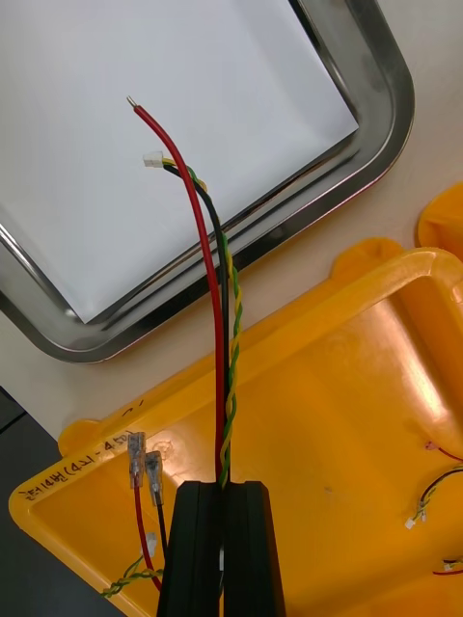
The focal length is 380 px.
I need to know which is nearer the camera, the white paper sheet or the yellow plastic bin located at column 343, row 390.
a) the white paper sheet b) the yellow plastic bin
a
